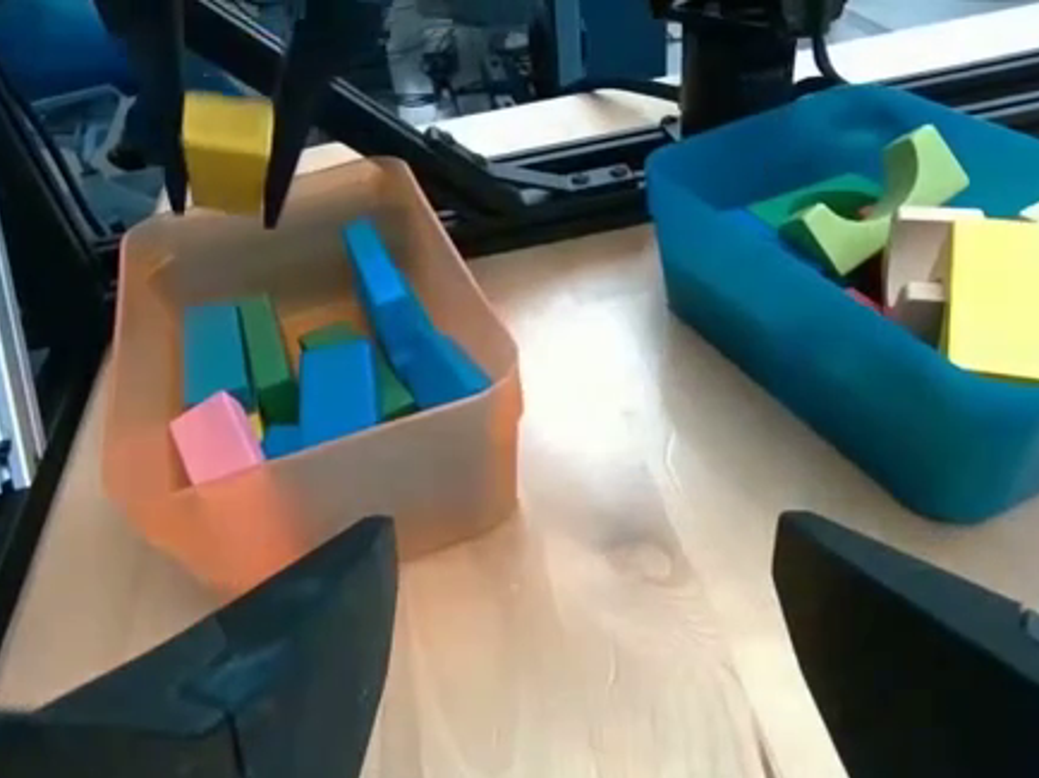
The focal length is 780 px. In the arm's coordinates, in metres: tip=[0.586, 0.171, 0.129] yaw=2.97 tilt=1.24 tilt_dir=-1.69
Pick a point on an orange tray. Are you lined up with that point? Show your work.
Orange tray: pixel (307, 515)
Going straight down, the gripper lands: below the image
Offset right in the image ≈ -0.084 m
Offset up in the image ≈ 0.093 m
Image right, in the arm's axes = (cos(yaw), sin(yaw)) = (cos(2.97), sin(2.97)) = (-0.985, 0.171)
Image up, in the arm's axes = (-sin(yaw), cos(yaw)) = (-0.171, -0.985)
Move = offset right * image right + offset up * image up = -0.084 * (-0.985, 0.171) + 0.093 * (-0.171, -0.985) = (0.067, -0.106) m
Target = tip + move = (0.586, 0.171) + (0.067, -0.106) = (0.653, 0.065) m
Distance to move = sqrt(0.067^2 + (-0.106)^2) = 0.125 m
Lined up (within 0.02 m)? 0.125 >= 0.02, so no
